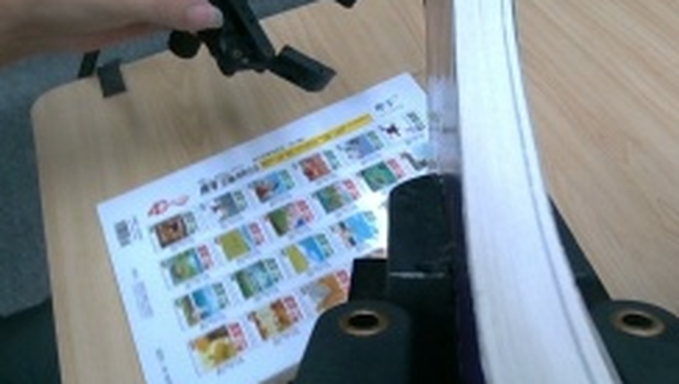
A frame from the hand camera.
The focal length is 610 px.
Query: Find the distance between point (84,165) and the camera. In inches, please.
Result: 20 in
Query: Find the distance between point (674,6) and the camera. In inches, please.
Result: 21 in
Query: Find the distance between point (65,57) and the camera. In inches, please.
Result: 66 in
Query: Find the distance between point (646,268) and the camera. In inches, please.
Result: 15 in
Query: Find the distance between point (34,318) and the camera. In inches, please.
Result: 20 in
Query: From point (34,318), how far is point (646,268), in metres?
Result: 0.47 m
